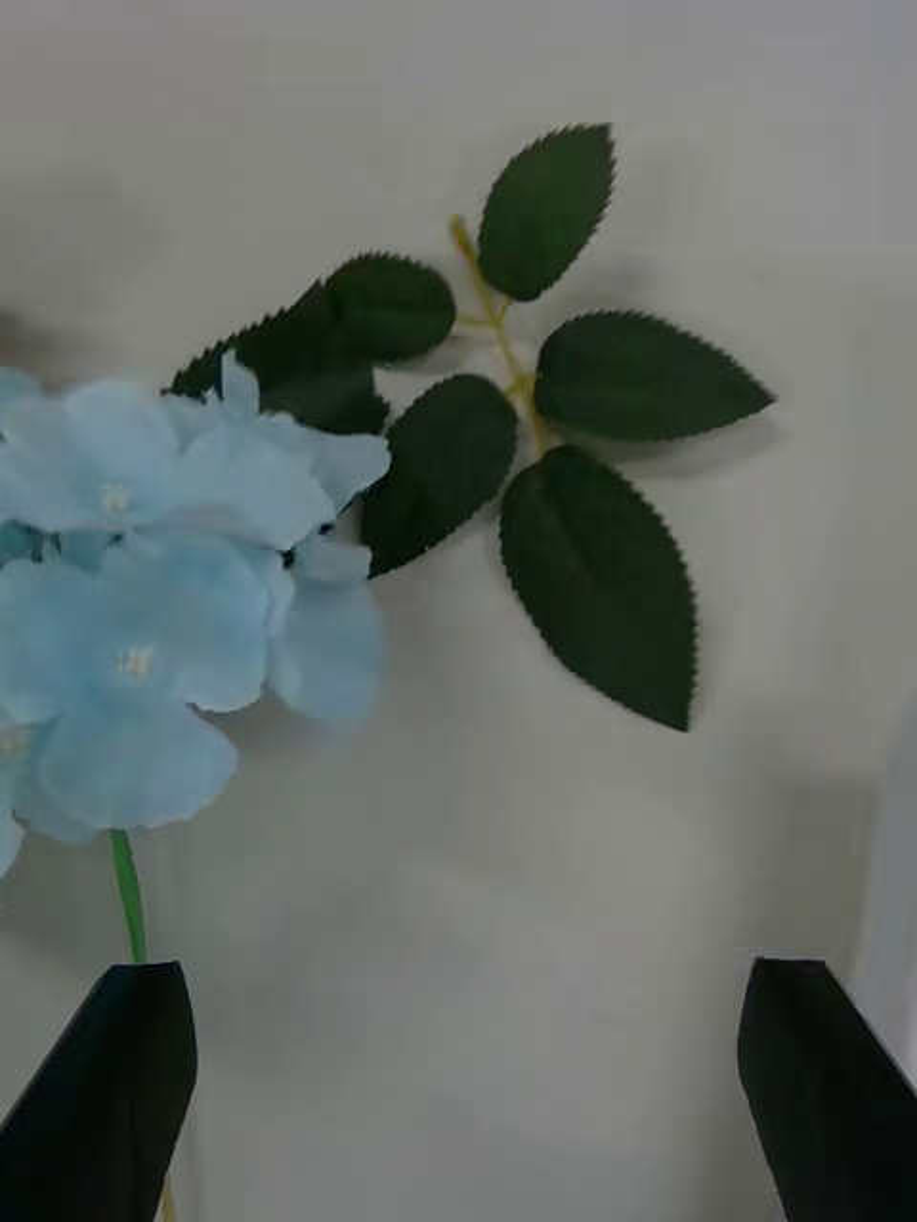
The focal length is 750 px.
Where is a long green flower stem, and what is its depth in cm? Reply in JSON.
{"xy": [128, 884], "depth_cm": 20.3}
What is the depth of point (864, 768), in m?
0.178
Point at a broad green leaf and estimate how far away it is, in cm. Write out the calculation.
Pixel: (600, 575)
Endpoints: (532, 466), (689, 719)
Size in the image = sqrt((689 - 532)**2 + (719 - 466)**2) = 298 px
Actual size ~ 7.6 cm
Depth = focal length * actual size / size in the image = 750 * 7.6 / 298 = 19.1 cm
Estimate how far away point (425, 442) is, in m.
0.202
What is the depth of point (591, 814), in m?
0.186
